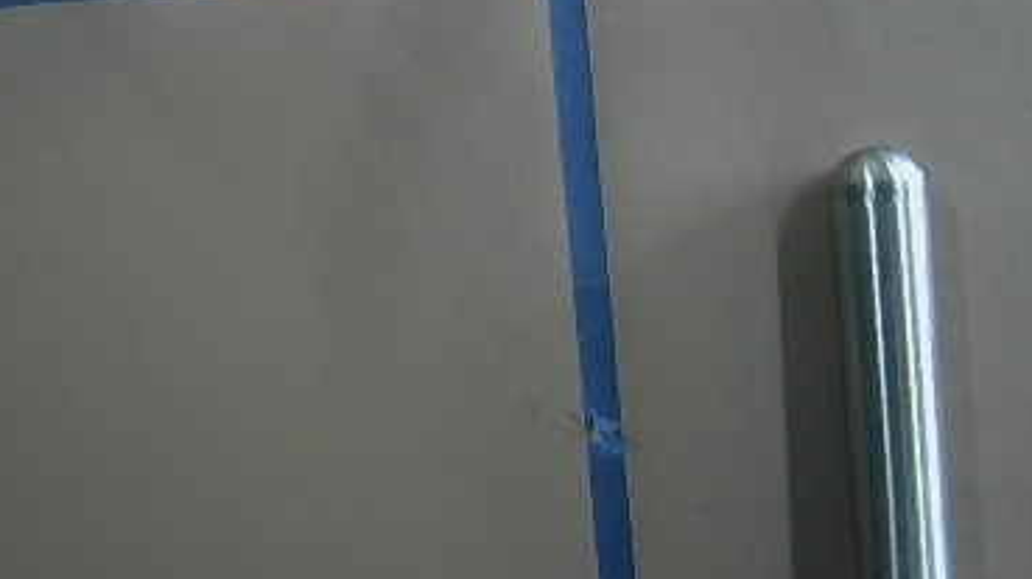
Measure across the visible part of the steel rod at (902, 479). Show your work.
Real size: about 2.4 cm
Edge pixels: (850, 483), (945, 477)
Size in the image = sqrt((945 - 850)^2 + (483 - 477)^2) = 95 px
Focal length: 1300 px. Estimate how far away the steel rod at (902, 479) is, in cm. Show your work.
Depth = focal length * real size / size in the image = 1300 * 2.4 / 95 = 32.8 cm
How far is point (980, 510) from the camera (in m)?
0.351
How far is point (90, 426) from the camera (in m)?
0.358
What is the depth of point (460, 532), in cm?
35.7
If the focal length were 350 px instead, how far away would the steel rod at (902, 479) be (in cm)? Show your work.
Depth = focal length * real size / size in the image = 350 * 2.4 / 95 = 8.8 cm
